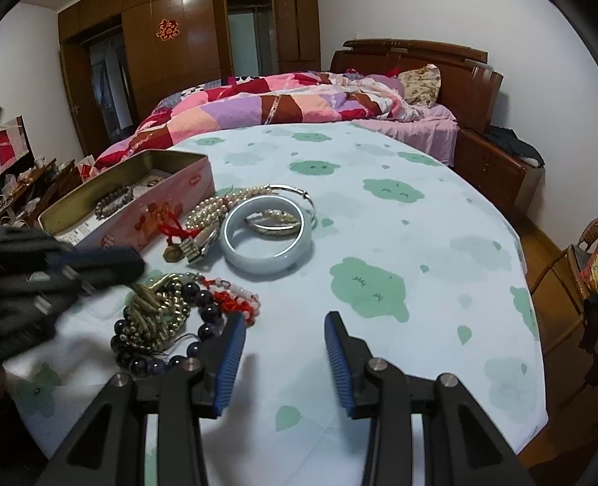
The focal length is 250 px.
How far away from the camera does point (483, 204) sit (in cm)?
23.4

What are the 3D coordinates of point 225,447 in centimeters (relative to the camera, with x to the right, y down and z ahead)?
(-3.3, 9.7, 8.3)

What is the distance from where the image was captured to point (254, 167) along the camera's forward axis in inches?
12.69

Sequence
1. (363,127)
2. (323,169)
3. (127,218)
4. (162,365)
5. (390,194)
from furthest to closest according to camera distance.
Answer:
(363,127) > (323,169) > (390,194) > (127,218) > (162,365)

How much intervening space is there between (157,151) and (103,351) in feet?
0.937

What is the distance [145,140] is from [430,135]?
4.646 feet

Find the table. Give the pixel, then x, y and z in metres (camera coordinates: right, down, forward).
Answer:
(371, 231), at (0.064, -0.011, 0.211)

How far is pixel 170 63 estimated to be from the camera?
2.176m

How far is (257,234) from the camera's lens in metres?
0.215

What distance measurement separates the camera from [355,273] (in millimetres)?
173

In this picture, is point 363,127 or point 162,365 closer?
point 162,365

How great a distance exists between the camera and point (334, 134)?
0.405 metres

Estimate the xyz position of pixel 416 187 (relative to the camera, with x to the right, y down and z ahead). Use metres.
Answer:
(0.140, -0.067, 0.265)

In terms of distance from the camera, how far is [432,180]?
273 millimetres

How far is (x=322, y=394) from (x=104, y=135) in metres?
4.437

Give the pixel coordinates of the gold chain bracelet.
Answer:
(158, 311)

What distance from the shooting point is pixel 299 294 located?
6.38 inches

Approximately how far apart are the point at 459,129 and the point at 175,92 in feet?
10.321

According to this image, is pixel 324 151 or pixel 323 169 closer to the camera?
pixel 323 169
